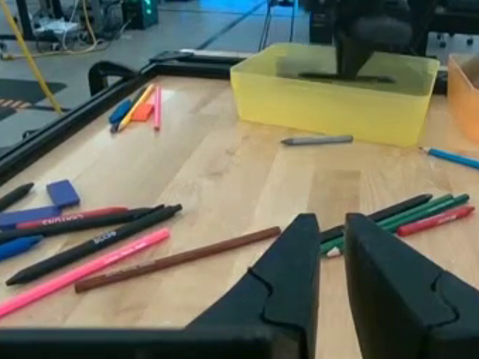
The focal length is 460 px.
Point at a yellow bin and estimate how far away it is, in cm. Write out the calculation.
Position in the image: (373, 110)
Opposite edges: (230, 76), (428, 104)
Size in pixels = √((428 - 230)² + (104 - 76)²) = 200 px
Real size ≈ 24.6 cm
Depth = focal length · real size / size in pixels = 460 · 24.6 / 200 = 56.6 cm
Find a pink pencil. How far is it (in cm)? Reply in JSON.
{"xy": [55, 284], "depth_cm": 32.2}
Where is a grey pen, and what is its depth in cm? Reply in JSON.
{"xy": [325, 139], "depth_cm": 55.2}
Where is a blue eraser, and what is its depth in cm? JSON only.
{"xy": [62, 192], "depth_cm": 42.6}
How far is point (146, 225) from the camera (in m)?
0.390
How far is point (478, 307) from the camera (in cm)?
6.3
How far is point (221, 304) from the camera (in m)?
0.064
